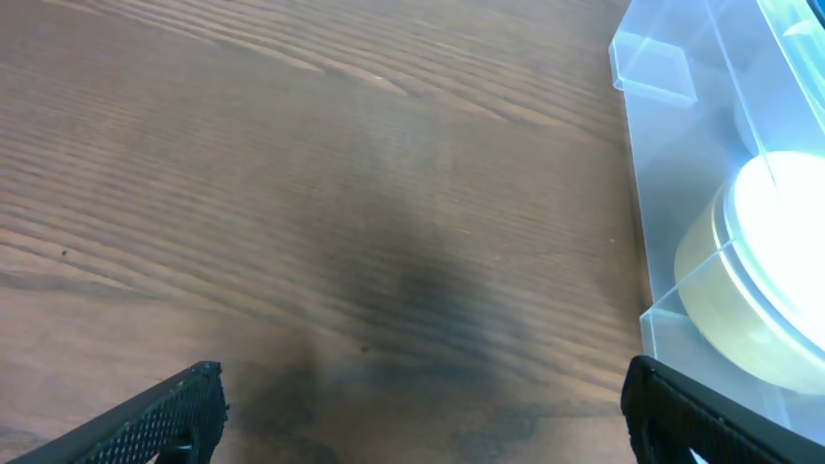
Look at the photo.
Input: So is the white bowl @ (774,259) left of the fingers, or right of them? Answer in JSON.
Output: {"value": "right"}
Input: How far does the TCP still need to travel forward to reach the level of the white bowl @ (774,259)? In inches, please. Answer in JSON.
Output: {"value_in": 3.1}
